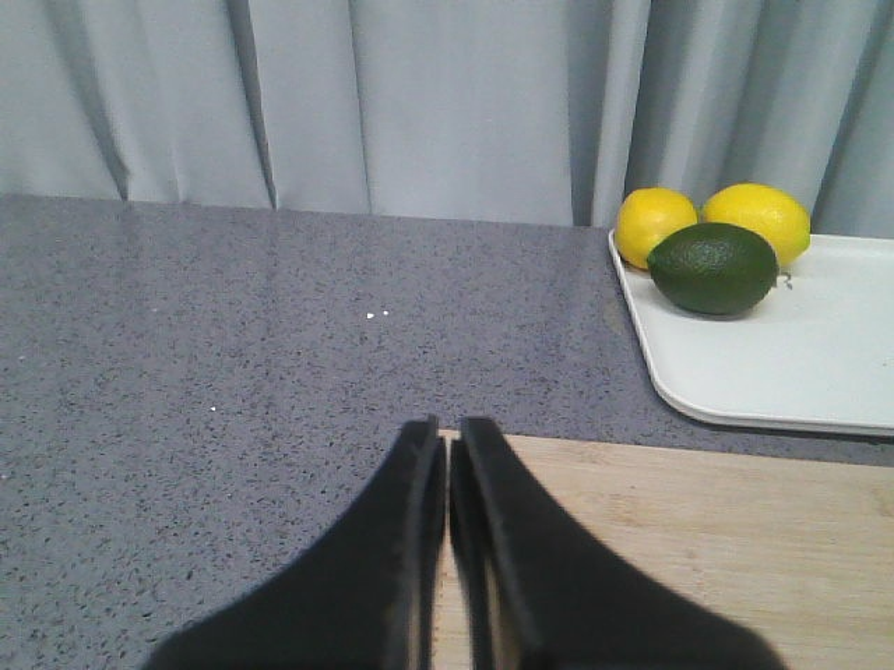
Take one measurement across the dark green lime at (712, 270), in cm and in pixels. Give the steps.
Actual size ~ 6.2 cm
Edge pixels: (709, 312), (716, 223)
Size in the image = sqrt((716 - 709)**2 + (312 - 223)**2) = 89 px
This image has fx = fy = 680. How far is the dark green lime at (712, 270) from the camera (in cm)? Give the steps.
Depth = focal length * actual size / size in the image = 680 * 6.2 / 89 = 47.4 cm
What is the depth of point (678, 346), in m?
0.464
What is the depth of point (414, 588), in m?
0.070
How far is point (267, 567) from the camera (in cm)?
30.3
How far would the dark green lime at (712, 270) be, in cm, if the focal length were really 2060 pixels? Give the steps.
Depth = focal length * actual size / size in the image = 2060 * 6.2 / 89 = 143.5 cm
